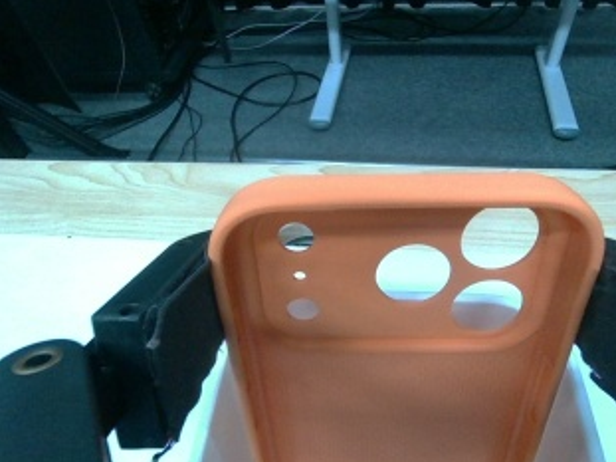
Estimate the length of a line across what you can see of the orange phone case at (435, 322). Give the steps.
Real size ≈ 7.2 cm
Endpoints: (224, 322), (579, 322)
Size in the image = 579 − 224 = 355 px
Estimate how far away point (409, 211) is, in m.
0.085
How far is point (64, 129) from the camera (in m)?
1.285
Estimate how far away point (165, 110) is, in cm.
150.8
